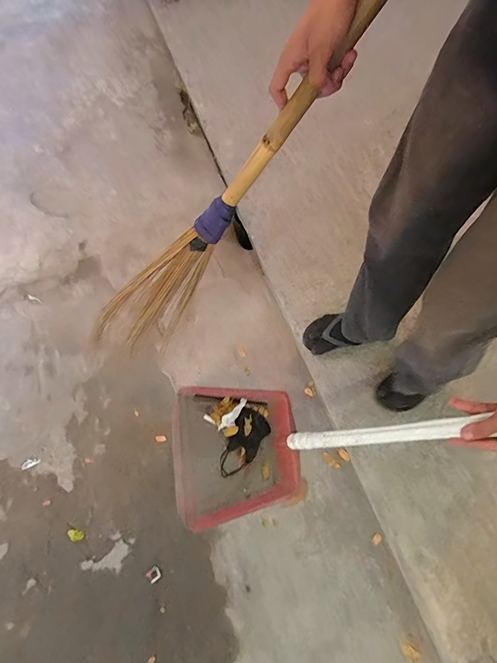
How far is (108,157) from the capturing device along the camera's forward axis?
4.736 ft

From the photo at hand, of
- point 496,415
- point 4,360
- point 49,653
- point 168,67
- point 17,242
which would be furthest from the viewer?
point 168,67

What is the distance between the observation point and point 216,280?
1.263 meters

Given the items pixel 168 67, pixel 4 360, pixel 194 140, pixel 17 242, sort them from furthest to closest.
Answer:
pixel 168 67, pixel 194 140, pixel 17 242, pixel 4 360

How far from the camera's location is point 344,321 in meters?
1.086

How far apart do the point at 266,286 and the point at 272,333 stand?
191 millimetres

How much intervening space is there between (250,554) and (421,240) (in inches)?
34.10

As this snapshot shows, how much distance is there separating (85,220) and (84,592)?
1.152 metres

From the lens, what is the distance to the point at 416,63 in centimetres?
142.9

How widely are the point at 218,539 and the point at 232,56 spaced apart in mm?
2255

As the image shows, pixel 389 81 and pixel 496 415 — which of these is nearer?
pixel 496 415

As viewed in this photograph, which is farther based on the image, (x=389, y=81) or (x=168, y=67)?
(x=168, y=67)

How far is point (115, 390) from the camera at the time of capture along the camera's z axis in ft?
3.705

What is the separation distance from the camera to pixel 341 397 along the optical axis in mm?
1061

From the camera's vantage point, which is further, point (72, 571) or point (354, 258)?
point (354, 258)

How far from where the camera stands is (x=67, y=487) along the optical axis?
104.4 cm

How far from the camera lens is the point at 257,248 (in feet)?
4.086

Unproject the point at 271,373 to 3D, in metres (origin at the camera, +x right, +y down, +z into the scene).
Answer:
(0.069, 0.128, 1.128)

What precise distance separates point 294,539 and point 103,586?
1.679 ft

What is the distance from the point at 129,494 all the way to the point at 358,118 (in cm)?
152.8

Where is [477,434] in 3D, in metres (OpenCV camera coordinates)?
(0.324, 0.145, 0.523)

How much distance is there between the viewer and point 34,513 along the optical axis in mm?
1023

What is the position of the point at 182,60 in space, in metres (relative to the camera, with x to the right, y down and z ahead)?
(-0.312, -1.278, 1.742)
